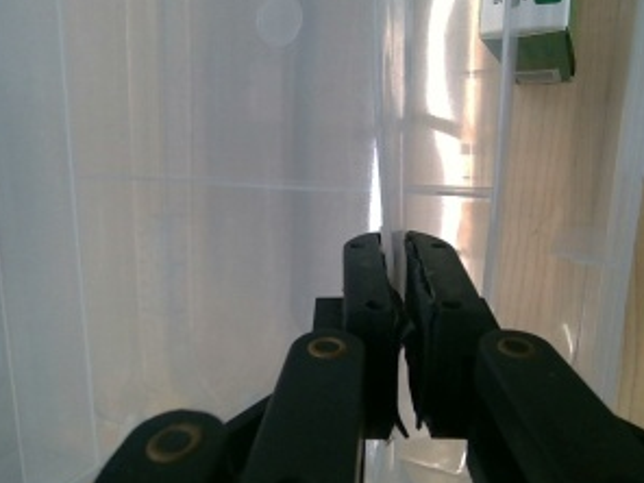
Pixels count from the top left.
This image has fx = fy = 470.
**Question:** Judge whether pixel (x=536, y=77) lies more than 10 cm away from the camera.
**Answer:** Yes

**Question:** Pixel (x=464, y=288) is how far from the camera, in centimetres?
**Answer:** 8.5 cm

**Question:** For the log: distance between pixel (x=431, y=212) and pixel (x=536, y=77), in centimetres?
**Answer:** 8.6 cm

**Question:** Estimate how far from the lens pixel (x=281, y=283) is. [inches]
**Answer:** 10.6 in

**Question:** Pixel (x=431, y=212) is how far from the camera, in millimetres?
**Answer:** 264 mm

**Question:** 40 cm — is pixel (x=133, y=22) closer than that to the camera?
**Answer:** Yes

